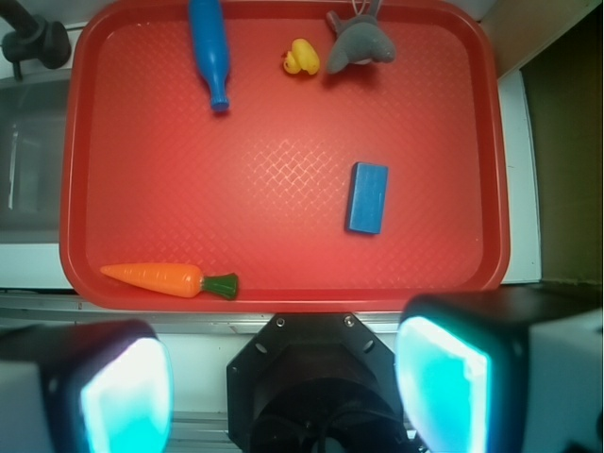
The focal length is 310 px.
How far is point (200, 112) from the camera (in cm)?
29.2
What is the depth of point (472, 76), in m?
0.30
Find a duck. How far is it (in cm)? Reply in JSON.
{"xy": [302, 58], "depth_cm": 27.6}
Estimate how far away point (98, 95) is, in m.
0.29
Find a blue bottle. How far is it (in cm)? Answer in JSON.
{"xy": [209, 48], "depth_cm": 27.1}
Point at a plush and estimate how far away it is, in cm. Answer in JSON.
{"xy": [360, 42], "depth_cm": 25.4}
